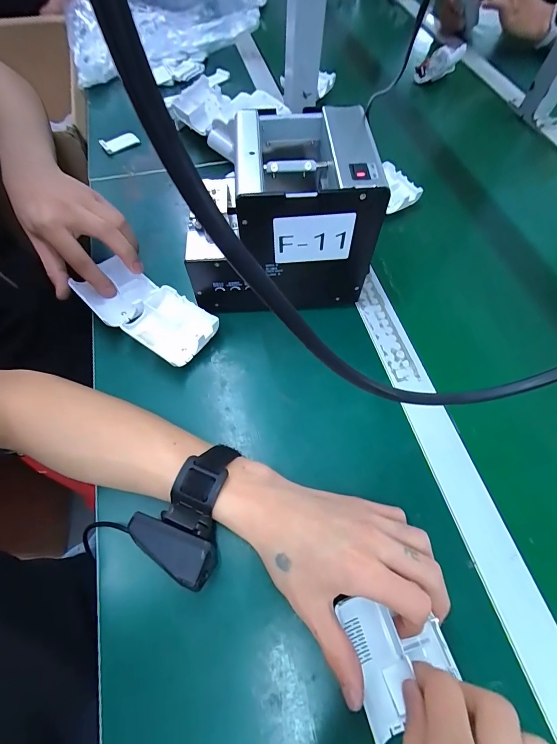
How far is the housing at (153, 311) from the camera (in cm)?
38.1
